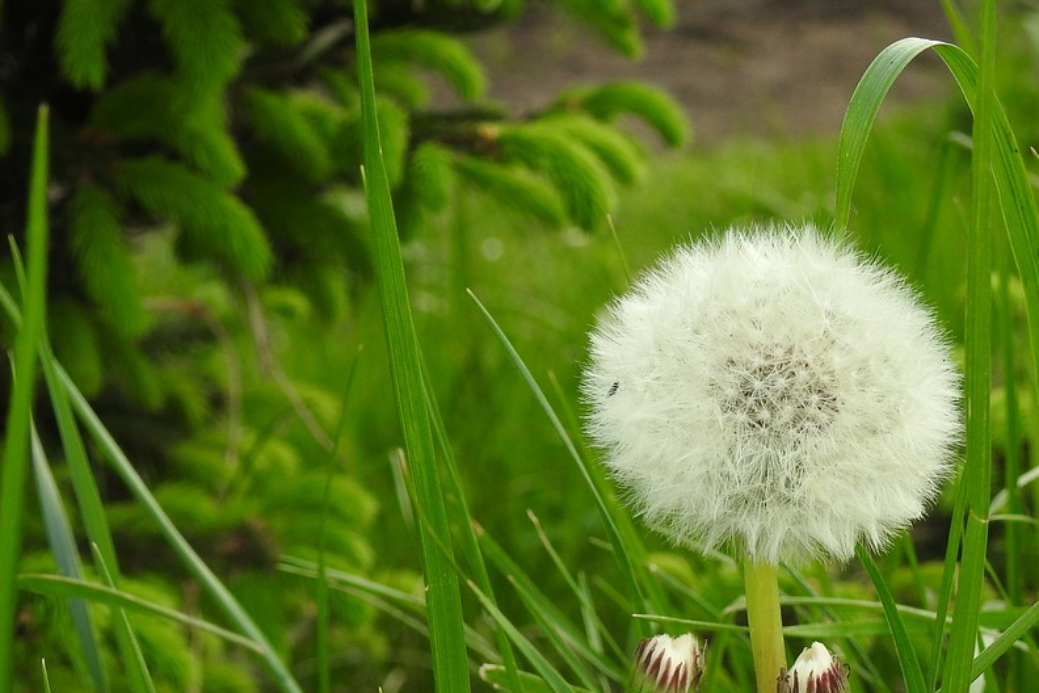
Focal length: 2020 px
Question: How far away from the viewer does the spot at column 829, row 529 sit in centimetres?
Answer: 25.7 cm.

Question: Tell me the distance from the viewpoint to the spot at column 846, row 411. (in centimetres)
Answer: 25.8 cm.

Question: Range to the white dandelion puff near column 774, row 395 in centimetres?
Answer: 25.6 cm.

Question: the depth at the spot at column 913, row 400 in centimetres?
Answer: 26.6 cm.

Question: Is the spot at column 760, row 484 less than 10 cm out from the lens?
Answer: No.

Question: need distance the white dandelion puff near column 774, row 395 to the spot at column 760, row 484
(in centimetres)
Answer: 1.1 cm.

